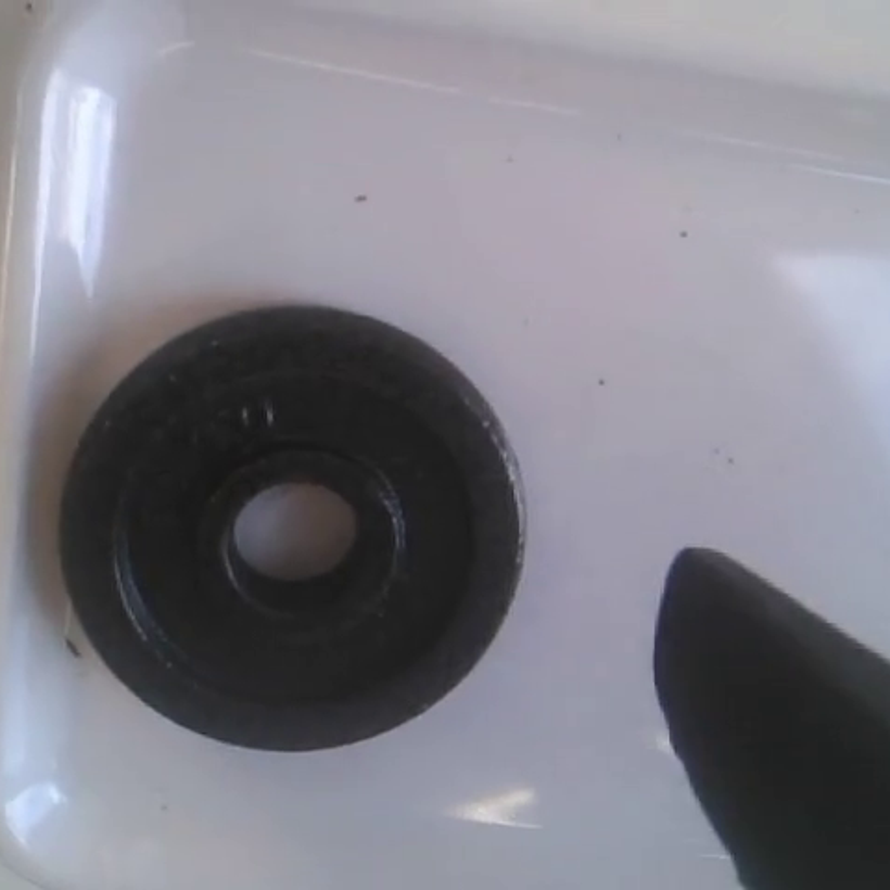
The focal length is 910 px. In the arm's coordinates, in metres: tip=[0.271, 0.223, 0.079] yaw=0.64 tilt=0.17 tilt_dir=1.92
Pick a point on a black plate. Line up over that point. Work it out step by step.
Black plate: pixel (295, 531)
Going straight down, the gripper lands at: (286, 497)
Error right in the image: about 0.002 m
Error up in the image: about -0.007 m
Image right, in the arm's axes = (cos(yaw), sin(yaw)) = (cos(0.64), sin(0.64)) = (0.802, 0.597)
Image up, in the arm's axes = (-sin(yaw), cos(yaw)) = (-0.597, 0.802)
Move = error right * image right + error up * image up = 0.002 * (0.802, 0.597) + (-0.007) * (-0.597, 0.802) = (0.006, -0.004) m
New position = tip + move = (0.271, 0.223) + (0.006, -0.004) = (0.277, 0.219) m
Distance to move = sqrt(0.006^2 + (-0.004)^2) = 0.007 m
Lined up already (within 0.02 m)? 0.007 < 0.02, so yes
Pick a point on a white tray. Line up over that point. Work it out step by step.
White tray: pixel (649, 241)
Going straight down, the gripper lands at: (286, 497)
Error right in the image: about 0.072 m
Error up in the image: about 0.053 m
Image right, in the arm's axes = (cos(yaw), sin(yaw)) = (cos(0.64), sin(0.64)) = (0.802, 0.597)
Image up, in the arm's axes = (-sin(yaw), cos(yaw)) = (-0.597, 0.802)
Move = error right * image right + error up * image up = 0.072 * (0.802, 0.597) + 0.053 * (-0.597, 0.802) = (0.026, 0.085) m
New position = tip + move = (0.271, 0.223) + (0.026, 0.085) = (0.297, 0.308) m
Distance to move = sqrt(0.026^2 + 0.085^2) = 0.089 m
Lined up already (within 0.02 m)? 0.089 >= 0.02, so no
